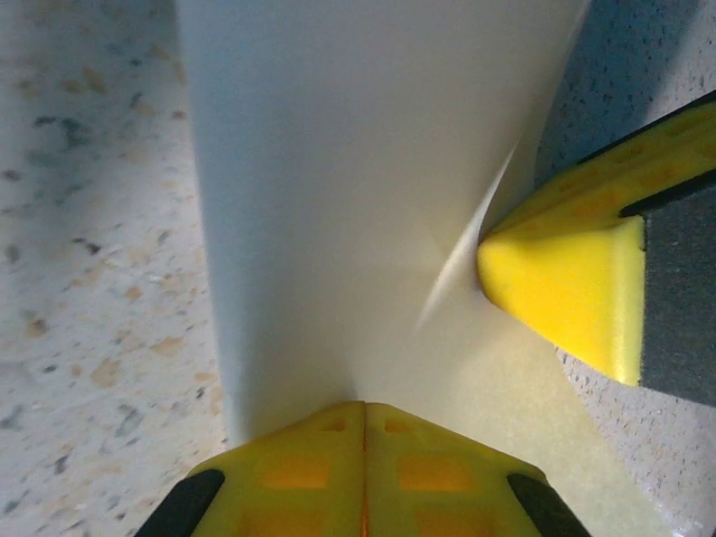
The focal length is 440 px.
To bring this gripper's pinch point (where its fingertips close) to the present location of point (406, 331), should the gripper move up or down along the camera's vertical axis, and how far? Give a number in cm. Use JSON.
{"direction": "up", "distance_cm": 2.0}

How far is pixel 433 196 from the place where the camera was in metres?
0.096

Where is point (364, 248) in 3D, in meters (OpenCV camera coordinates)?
(0.001, -0.004, 0.088)

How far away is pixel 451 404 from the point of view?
0.112m

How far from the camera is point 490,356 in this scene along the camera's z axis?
0.118 meters

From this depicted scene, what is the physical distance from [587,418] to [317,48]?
6.09 inches

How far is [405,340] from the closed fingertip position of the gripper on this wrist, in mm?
21

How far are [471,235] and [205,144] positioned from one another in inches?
2.55

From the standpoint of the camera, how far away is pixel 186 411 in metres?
0.072

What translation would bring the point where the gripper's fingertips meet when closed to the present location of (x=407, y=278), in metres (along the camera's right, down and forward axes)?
(0.010, -0.032, 0.003)

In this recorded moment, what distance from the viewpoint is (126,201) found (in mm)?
62

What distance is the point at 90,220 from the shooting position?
60mm

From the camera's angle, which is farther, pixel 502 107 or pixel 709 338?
pixel 502 107

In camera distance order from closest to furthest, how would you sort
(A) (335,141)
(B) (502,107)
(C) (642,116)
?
(A) (335,141)
(B) (502,107)
(C) (642,116)

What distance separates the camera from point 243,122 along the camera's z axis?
70 mm

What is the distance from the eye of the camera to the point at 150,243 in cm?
6.5

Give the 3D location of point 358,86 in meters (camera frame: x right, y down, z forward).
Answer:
(0.000, -0.034, 0.081)

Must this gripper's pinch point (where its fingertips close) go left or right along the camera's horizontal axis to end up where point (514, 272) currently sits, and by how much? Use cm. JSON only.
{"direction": "right", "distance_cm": 3.4}

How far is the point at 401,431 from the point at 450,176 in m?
0.055

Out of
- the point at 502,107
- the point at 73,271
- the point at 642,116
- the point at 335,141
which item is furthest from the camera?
the point at 642,116

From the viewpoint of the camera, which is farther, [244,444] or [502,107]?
[502,107]

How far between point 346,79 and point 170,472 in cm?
7.5

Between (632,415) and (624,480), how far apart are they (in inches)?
1.25

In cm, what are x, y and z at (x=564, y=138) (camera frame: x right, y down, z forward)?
(5.8, -3.6, 12.1)

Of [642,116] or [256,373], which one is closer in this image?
[256,373]

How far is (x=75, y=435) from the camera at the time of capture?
0.063m

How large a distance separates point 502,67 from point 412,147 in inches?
1.34
